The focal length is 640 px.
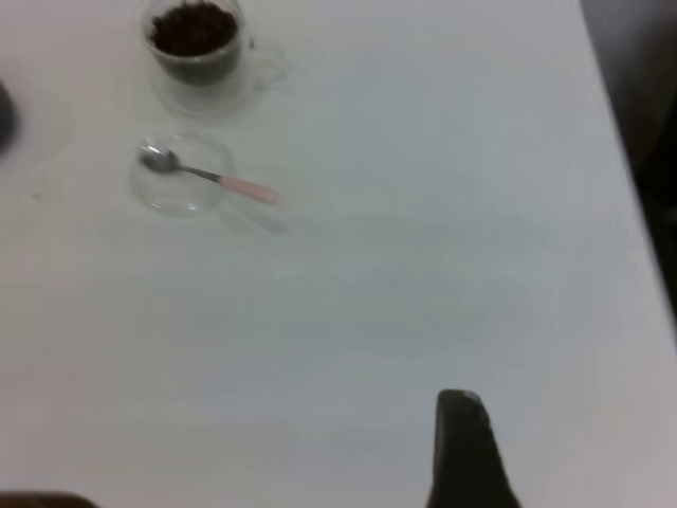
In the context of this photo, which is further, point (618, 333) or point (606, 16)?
point (606, 16)

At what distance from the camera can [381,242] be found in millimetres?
532

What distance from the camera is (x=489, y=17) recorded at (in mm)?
657

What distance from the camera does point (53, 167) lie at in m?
0.56

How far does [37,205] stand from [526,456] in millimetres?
434

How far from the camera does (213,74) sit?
57.0 cm

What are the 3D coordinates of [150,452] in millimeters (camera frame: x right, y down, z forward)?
(-127, 134, 453)

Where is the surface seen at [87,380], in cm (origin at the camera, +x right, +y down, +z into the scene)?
(-18.1, 8.9, 47.7)

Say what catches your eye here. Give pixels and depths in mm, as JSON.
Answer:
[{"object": "pink spoon", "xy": [212, 177], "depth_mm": 561}]

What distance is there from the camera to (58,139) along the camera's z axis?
57.8 centimetres

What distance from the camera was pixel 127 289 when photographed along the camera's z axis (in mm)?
511

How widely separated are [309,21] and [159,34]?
164 millimetres

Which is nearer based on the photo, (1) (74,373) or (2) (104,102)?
(1) (74,373)

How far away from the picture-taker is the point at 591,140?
58.2 centimetres

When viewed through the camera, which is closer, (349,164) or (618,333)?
(618,333)

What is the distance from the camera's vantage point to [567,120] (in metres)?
0.59

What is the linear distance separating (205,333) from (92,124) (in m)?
0.23

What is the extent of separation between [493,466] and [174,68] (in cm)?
52.4
